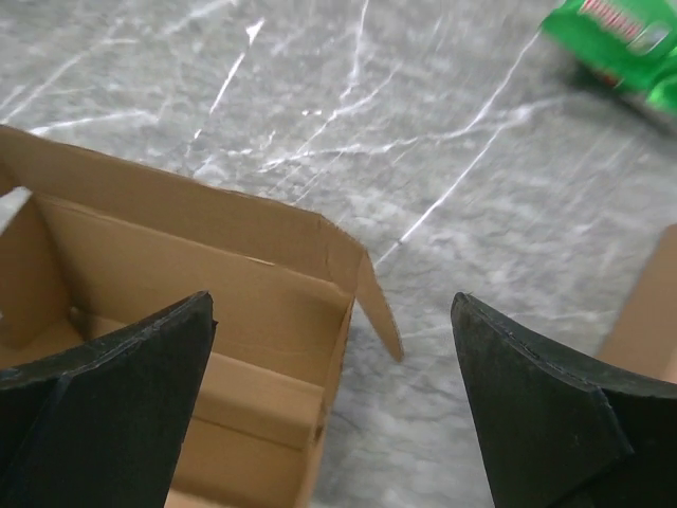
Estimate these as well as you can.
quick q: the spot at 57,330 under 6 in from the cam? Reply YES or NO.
NO
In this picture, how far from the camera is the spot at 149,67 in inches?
13.2 in
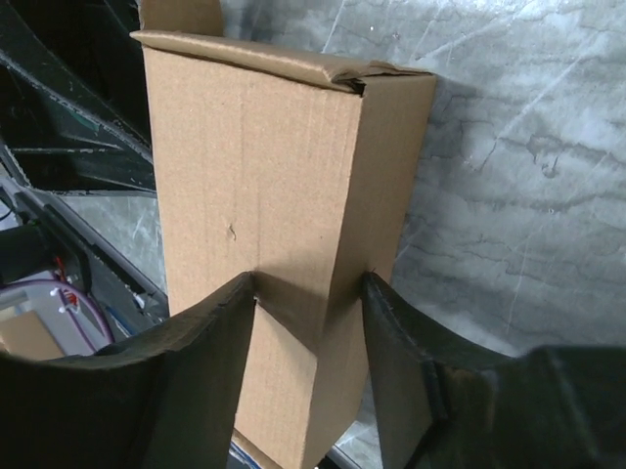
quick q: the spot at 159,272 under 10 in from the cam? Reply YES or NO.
NO
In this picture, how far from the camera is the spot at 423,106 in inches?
4.9 in
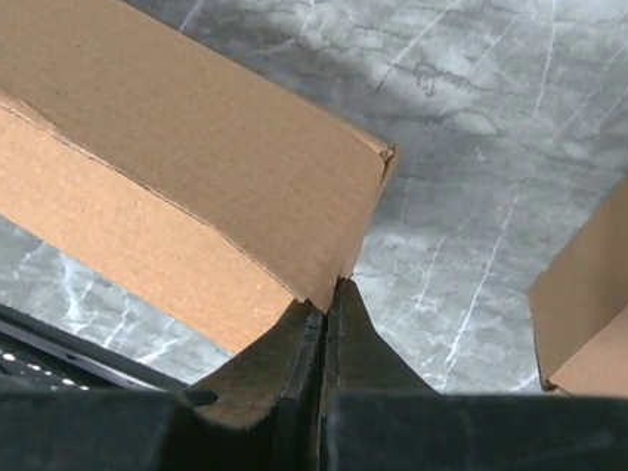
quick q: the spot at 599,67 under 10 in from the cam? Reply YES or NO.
YES
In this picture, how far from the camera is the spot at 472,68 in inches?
8.5 in
